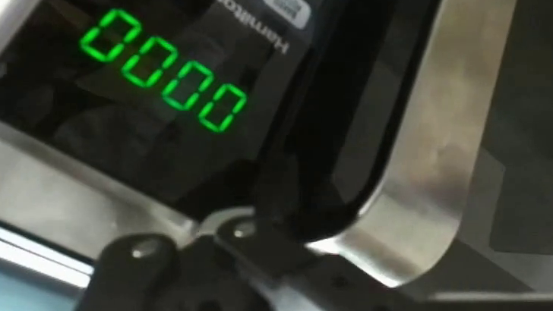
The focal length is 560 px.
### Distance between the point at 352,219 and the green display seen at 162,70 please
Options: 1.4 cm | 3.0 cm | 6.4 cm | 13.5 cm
6.4 cm

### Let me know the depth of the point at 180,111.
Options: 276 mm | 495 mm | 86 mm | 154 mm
154 mm

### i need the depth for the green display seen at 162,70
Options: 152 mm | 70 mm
152 mm

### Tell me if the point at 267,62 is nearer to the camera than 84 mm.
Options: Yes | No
No

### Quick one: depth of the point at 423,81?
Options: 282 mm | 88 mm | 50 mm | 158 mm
158 mm

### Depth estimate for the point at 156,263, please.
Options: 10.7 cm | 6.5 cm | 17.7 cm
10.7 cm

